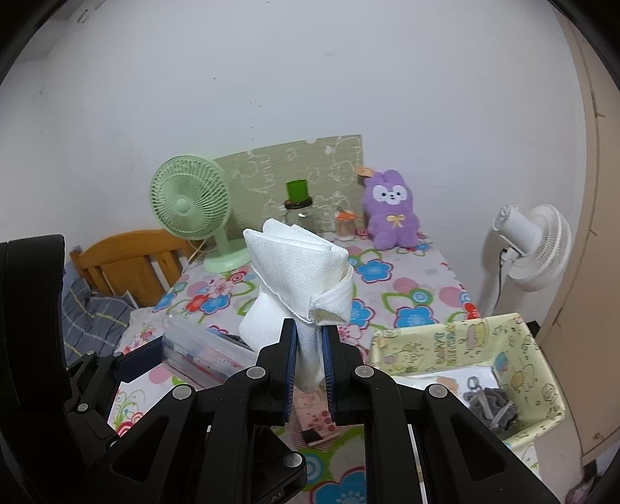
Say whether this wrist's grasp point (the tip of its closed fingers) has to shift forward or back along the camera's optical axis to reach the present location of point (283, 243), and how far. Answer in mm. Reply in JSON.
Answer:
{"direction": "back", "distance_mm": 19}

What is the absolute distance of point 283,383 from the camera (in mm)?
74

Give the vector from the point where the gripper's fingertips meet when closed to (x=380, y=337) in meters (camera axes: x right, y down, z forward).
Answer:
(0.073, 0.037, 0.102)

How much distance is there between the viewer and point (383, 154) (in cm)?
59.0

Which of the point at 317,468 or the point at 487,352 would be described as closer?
the point at 317,468

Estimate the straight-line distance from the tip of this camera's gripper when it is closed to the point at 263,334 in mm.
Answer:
27

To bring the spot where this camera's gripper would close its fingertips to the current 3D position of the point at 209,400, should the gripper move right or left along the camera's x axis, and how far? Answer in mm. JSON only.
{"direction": "left", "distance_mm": 34}

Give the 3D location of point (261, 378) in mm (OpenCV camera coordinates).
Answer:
(-16, 37, 73)

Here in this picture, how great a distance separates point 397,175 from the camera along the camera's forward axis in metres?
0.59

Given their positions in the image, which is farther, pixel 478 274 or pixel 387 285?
pixel 478 274

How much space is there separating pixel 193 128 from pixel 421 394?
0.79m

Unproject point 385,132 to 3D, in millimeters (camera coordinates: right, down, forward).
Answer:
(213, -366, 556)

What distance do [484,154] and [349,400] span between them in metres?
0.81

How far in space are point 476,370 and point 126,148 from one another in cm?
111.0

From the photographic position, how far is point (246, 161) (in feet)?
2.07

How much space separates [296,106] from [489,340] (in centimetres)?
66.4

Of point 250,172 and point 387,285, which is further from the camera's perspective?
point 250,172

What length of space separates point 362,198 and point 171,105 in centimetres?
66.3

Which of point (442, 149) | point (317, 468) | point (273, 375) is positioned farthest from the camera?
point (442, 149)

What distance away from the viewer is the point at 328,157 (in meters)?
0.61

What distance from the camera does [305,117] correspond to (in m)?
0.56

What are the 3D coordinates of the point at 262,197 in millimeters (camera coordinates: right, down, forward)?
(-135, -204, 689)

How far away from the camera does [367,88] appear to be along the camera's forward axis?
1.628ft

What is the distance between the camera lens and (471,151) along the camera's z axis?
0.54 meters

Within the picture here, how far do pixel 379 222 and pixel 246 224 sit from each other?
16.28 inches

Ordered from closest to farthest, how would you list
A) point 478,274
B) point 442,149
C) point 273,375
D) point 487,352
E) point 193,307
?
point 273,375, point 487,352, point 193,307, point 442,149, point 478,274

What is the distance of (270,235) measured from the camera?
0.12 meters
